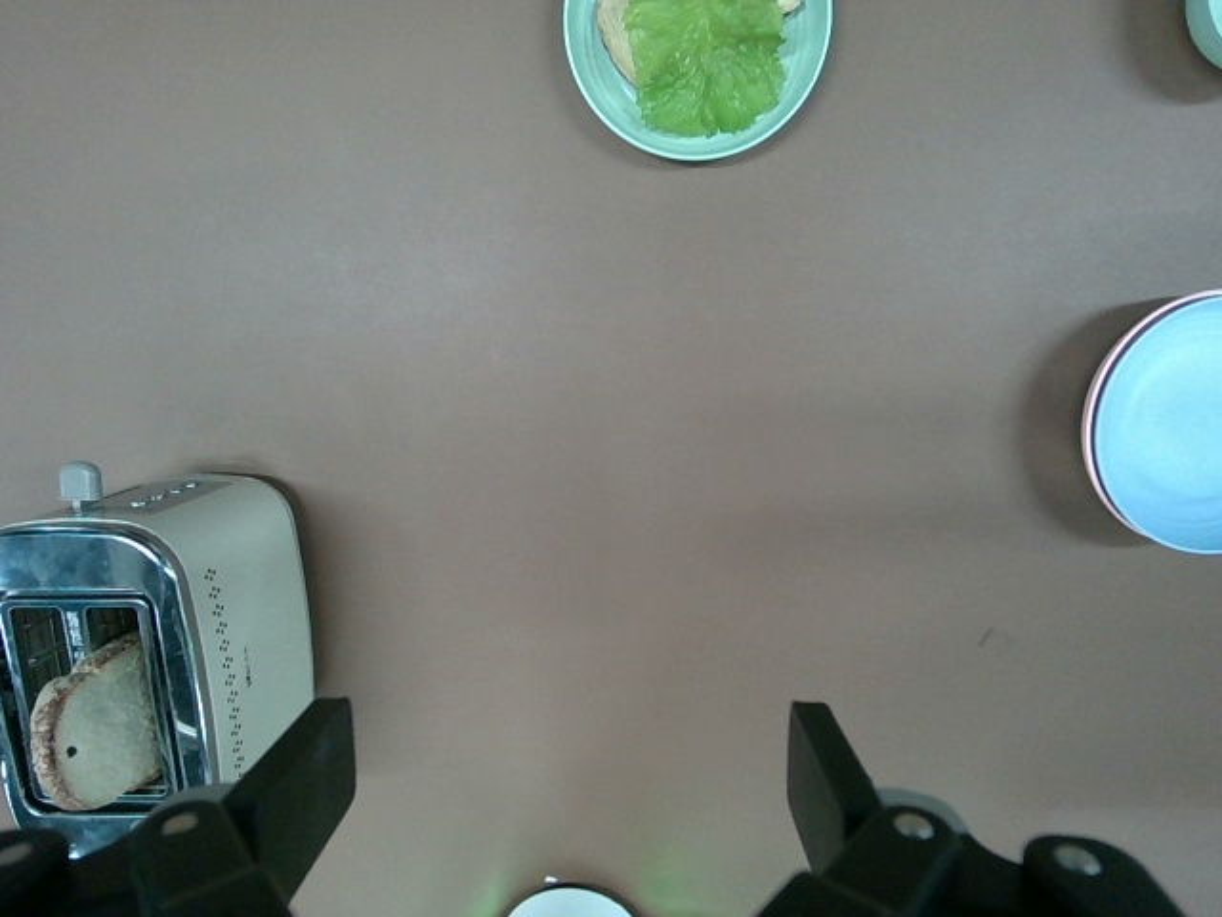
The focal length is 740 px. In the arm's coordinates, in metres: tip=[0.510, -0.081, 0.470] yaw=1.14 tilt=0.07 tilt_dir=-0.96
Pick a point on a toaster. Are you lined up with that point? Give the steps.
Toaster: pixel (184, 562)
Where the gripper would land: (624, 457)
Error right in the image: about -0.288 m
Error up in the image: about -0.043 m
Image right, in the arm's axes = (cos(yaw), sin(yaw)) = (cos(1.14), sin(1.14)) = (0.418, 0.909)
Image up, in the arm's axes = (-sin(yaw), cos(yaw)) = (-0.909, 0.418)
Move = error right * image right + error up * image up = -0.288 * (0.418, 0.909) + (-0.043) * (-0.909, 0.418) = (-0.081, -0.280) m
New position = tip + move = (0.510, -0.081) + (-0.081, -0.280) = (0.429, -0.361) m
Distance to move = sqrt((-0.081)^2 + (-0.280)^2) = 0.291 m
Lined up (within 0.02 m)? 0.291 >= 0.02, so no
